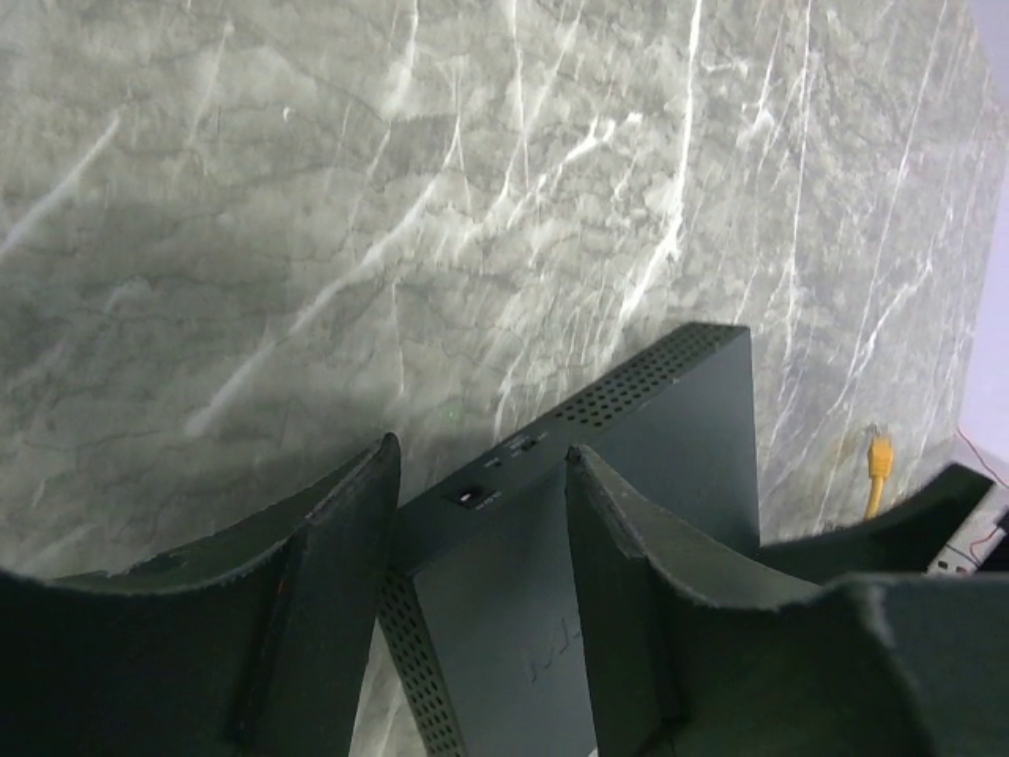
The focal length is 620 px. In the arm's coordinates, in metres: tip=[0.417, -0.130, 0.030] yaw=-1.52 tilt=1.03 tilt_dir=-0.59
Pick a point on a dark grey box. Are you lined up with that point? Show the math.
Dark grey box: pixel (478, 607)
Going straight down, the gripper lands at: (431, 443)
Error right in the image ≈ -0.004 m
Error up in the image ≈ -0.036 m
Image right, in the arm's axes = (cos(yaw), sin(yaw)) = (cos(-1.52), sin(-1.52)) = (0.051, -0.999)
Image up, in the arm's axes = (-sin(yaw), cos(yaw)) = (0.999, 0.051)
Move = error right × image right + error up × image up = -0.004 × (0.051, -0.999) + (-0.036) × (0.999, 0.051) = (-0.036, 0.002) m
Goal = tip + move = (0.417, -0.130) + (-0.036, 0.002) = (0.381, -0.128) m
Distance to move = √((-0.036)² + 0.002²) = 0.036 m
Lined up (within 0.02 m)? 0.036 ≥ 0.02, so no
